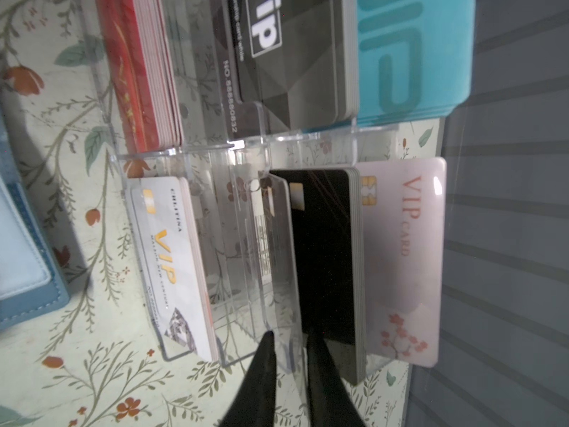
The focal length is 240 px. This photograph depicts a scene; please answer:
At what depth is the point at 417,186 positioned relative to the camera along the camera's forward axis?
0.09m

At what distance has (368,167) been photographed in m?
0.10

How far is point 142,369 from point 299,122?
0.548 ft

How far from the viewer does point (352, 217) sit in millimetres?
86

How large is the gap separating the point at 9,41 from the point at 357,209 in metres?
0.16

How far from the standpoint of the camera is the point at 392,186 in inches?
3.72

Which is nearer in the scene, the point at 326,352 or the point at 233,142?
the point at 326,352

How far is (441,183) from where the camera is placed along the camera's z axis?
0.09m

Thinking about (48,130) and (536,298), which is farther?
(536,298)

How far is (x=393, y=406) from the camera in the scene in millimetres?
307

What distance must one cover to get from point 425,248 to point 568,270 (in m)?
0.25

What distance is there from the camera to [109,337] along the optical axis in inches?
5.62

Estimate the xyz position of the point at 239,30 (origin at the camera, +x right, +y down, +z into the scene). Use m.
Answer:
(-0.018, -0.069, 0.095)

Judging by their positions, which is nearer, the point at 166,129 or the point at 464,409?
the point at 166,129

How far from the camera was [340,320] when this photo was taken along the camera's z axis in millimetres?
97

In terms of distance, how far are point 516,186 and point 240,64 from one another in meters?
0.31

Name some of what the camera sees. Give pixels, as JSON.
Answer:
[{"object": "black credit card", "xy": [325, 256]}]

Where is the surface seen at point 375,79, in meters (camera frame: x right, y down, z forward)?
(0.033, -0.046, 0.085)
